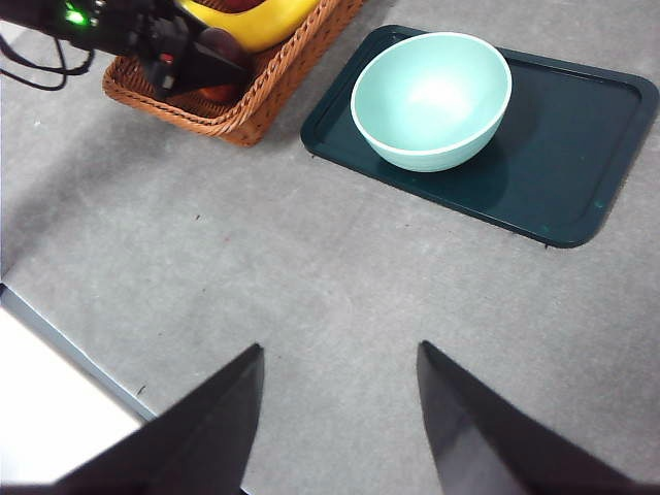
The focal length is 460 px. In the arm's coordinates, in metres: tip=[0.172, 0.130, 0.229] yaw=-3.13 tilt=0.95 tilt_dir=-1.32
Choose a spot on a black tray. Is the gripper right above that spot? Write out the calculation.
Black tray: at (543, 180)
Spot straight below the gripper: (439, 455)
Error right in the image ≈ 0.101 m
Error up in the image ≈ 0.190 m
Image right, in the arm's axes = (cos(yaw), sin(yaw)) = (cos(-3.13), sin(-3.13)) = (-1.000, -0.012)
Image up, in the arm's axes = (-sin(yaw), cos(yaw)) = (0.012, -1.000)
Move = error right × image right + error up × image up = 0.101 × (-1.000, -0.012) + 0.190 × (0.012, -1.000) = (-0.099, -0.191) m
New position = tip + move = (0.172, 0.130) + (-0.099, -0.191) = (0.073, -0.061) m
Length of the move = √((-0.099)² + (-0.191)²) = 0.215 m
Lined up (within 0.02 m)? 0.215 ≥ 0.02, so no
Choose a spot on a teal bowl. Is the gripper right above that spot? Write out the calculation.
Teal bowl: at (429, 100)
Spot straight below the gripper: (439, 455)
Error right in the image ≈ 0.025 m (measured parallel to the ground, though from here the point appears left of the landing spot)
Error up in the image ≈ 0.281 m
Image right, in the arm's axes = (cos(yaw), sin(yaw)) = (cos(-3.13), sin(-3.13)) = (-1.000, -0.012)
Image up, in the arm's axes = (-sin(yaw), cos(yaw)) = (0.012, -1.000)
Move = error right × image right + error up × image up = 0.025 × (-1.000, -0.012) + 0.281 × (0.012, -1.000) = (-0.022, -0.281) m
New position = tip + move = (0.172, 0.130) + (-0.022, -0.281) = (0.150, -0.151) m
Length of the move = √((-0.022)² + (-0.281)²) = 0.282 m
Lined up (within 0.02 m)? 0.282 ≥ 0.02, so no
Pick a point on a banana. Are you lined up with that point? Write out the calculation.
Banana: at (266, 25)
Spot straight below the gripper: (439, 455)
Error right in the image ≈ -0.122 m
Error up in the image ≈ 0.395 m
Image right, in the arm's axes = (cos(yaw), sin(yaw)) = (cos(-3.13), sin(-3.13)) = (-1.000, -0.012)
Image up, in the arm's axes = (-sin(yaw), cos(yaw)) = (0.012, -1.000)
Move = error right × image right + error up × image up = -0.122 × (-1.000, -0.012) + 0.395 × (0.012, -1.000) = (0.127, -0.394) m
New position = tip + move = (0.172, 0.130) + (0.127, -0.394) = (0.299, -0.264) m
Length of the move = √(0.127² + (-0.394)²) = 0.414 m
Lined up (within 0.02 m)? 0.414 ≥ 0.02, so no
